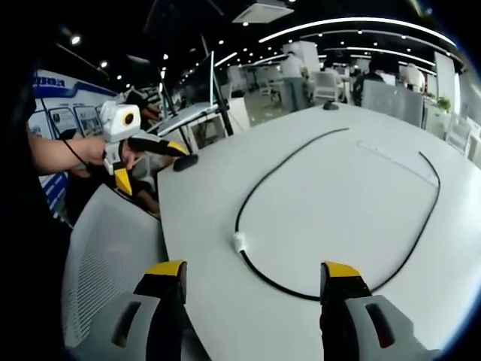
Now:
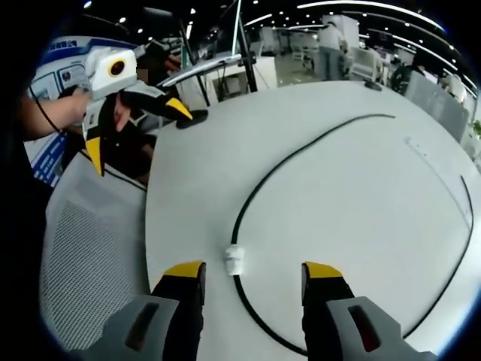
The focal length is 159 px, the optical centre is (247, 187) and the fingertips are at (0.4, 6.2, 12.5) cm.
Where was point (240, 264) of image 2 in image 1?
[243, 243]
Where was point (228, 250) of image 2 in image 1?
[233, 236]
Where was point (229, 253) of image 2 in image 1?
[235, 237]
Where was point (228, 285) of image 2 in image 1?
[238, 259]
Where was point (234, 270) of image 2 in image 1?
[240, 247]
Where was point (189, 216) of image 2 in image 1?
[200, 225]
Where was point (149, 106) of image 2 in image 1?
[154, 148]
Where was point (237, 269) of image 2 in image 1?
[241, 246]
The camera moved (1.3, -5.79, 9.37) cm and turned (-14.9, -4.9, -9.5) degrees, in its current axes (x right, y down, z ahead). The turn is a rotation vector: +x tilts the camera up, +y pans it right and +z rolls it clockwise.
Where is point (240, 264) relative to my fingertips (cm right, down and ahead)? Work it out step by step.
Match in image 1: (243, 243)
Lens distortion: small
Without the rotation = (243, 243) rotated by (14.9, 4.9, 9.5) degrees = (251, 199)
Shift in y = 199 - 264 = -65 px
Pixels from centre = 199 - 187 = 12 px
Depth = (focal length * move down - pixels from centre * move ahead) / shift = (159 * (-5.79) - 12 * 9.37) / (-65) = (-920.61 - 112.44) / (-65) = -1033.05 / (-65) = 15.9 cm
Right of the camera: about -0.8 cm
Down from the camera: about 8.4 cm
Offset = (right, down, depth) - fingertips = (-0.8, 8.4, 15.9) - (0.4, 6.2, 12.5) = (-1.2, 2.2, 3.4) cm
Between the fingers? no
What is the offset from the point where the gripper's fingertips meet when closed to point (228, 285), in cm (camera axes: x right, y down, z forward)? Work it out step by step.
Match in image 1: (238, 259)
Lens distortion: too large to triangulate
Estimated depth: about 14.7 cm
Right of the camera: about -2.0 cm
Down from the camera: about 10.5 cm
Offset = (right, down, depth) - fingertips = (-2.0, 10.5, 14.7) - (0.4, 6.2, 12.5) = (-2.4, 4.3, 2.2) cm
Between the fingers? no
